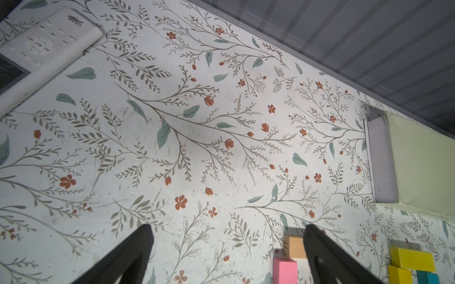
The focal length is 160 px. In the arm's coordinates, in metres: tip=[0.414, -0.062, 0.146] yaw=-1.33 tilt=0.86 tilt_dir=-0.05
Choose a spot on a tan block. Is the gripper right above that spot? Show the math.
Tan block: at (294, 249)
Going straight down, the gripper lands at: (197, 215)
Error right in the picture: about 0.136 m
Error up in the picture: about -0.043 m
Picture right, in the arm's axes = (cos(yaw), sin(yaw)) = (cos(-1.33), sin(-1.33)) = (0.238, -0.971)
Picture up, in the arm's axes = (-sin(yaw), cos(yaw)) = (0.971, 0.238)
Move = error right * picture right + error up * picture up = 0.136 * (0.238, -0.971) + (-0.043) * (0.971, 0.238) = (-0.009, -0.142) m
New position = tip + move = (0.414, -0.062) + (-0.009, -0.142) = (0.405, -0.204) m
Length of the move = sqrt((-0.009)^2 + (-0.142)^2) = 0.142 m
Lined up (within 0.02 m)? 0.142 >= 0.02, so no
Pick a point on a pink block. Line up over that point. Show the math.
Pink block: at (285, 265)
Going straight down, the gripper lands at: (197, 215)
Error right in the picture: about 0.118 m
Error up in the picture: about -0.060 m
Picture right, in the arm's axes = (cos(yaw), sin(yaw)) = (cos(-1.33), sin(-1.33)) = (0.238, -0.971)
Picture up, in the arm's axes = (-sin(yaw), cos(yaw)) = (0.971, 0.238)
Move = error right * picture right + error up * picture up = 0.118 * (0.238, -0.971) + (-0.060) * (0.971, 0.238) = (-0.030, -0.129) m
New position = tip + move = (0.414, -0.062) + (-0.030, -0.129) = (0.384, -0.191) m
Length of the move = sqrt((-0.030)^2 + (-0.129)^2) = 0.132 m
Already lined up (within 0.02 m)? 0.132 >= 0.02, so no
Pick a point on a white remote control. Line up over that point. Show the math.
White remote control: at (38, 53)
Going straight down, the gripper lands at: (197, 215)
Error right in the picture: about -0.203 m
Error up in the picture: about 0.174 m
Picture right, in the arm's axes = (cos(yaw), sin(yaw)) = (cos(-1.33), sin(-1.33)) = (0.238, -0.971)
Picture up, in the arm's axes = (-sin(yaw), cos(yaw)) = (0.971, 0.238)
Move = error right * picture right + error up * picture up = -0.203 * (0.238, -0.971) + 0.174 * (0.971, 0.238) = (0.121, 0.239) m
New position = tip + move = (0.414, -0.062) + (0.121, 0.239) = (0.535, 0.177) m
Length of the move = sqrt(0.121^2 + 0.239^2) = 0.268 m
Already lined up (within 0.02 m)? 0.268 >= 0.02, so no
